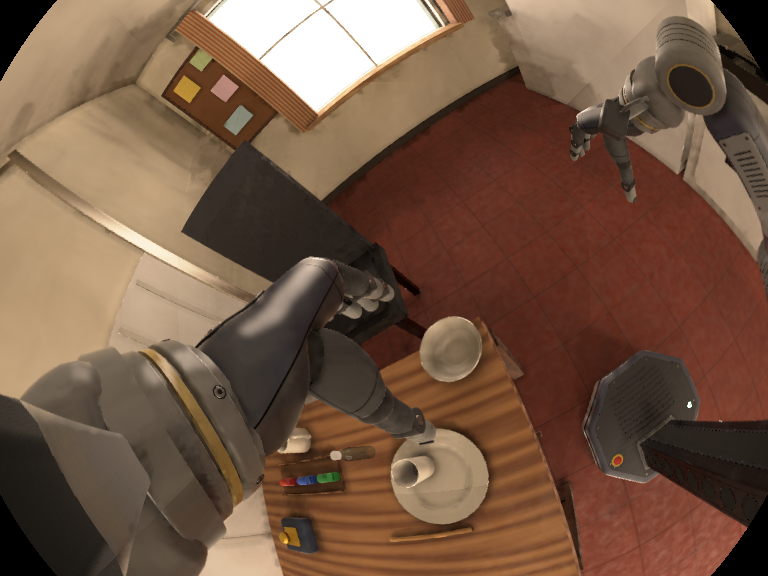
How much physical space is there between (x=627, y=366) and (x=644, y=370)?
0.081 metres

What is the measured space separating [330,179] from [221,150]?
4.118 ft

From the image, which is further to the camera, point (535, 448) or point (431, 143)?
point (431, 143)

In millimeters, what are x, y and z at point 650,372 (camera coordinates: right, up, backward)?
(996, -316, -580)

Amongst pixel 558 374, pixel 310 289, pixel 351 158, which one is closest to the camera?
pixel 310 289

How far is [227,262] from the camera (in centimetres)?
149.8

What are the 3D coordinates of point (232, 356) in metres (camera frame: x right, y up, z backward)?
(-0.045, -0.020, -0.067)

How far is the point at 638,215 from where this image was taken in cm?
96.4

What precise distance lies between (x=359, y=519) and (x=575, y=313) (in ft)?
4.148

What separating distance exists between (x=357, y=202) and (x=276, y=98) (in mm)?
1322

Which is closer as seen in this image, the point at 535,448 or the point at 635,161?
the point at 535,448

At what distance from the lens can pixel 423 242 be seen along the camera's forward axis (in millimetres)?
1847

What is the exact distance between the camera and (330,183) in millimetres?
2780

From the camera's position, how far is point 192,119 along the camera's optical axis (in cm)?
170.4

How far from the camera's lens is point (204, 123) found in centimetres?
170.6

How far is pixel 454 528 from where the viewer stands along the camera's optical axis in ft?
1.303

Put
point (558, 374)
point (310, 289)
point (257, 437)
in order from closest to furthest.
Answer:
point (257, 437) < point (310, 289) < point (558, 374)

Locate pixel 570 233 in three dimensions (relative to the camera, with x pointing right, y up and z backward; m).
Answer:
(1.068, 0.312, -1.220)

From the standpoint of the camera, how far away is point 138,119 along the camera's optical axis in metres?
1.118

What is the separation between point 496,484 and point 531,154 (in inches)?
79.69

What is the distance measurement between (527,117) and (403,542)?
9.085 feet

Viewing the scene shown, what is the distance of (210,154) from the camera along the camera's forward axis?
1823mm
